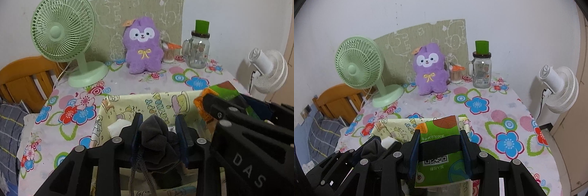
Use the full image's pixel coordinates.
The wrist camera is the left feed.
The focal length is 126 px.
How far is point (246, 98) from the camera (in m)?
0.113
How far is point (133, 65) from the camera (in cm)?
42.7
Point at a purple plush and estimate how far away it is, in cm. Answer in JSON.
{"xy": [143, 46], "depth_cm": 41.3}
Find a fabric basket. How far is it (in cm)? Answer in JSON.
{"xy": [148, 103], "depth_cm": 20.6}
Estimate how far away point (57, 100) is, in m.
0.315
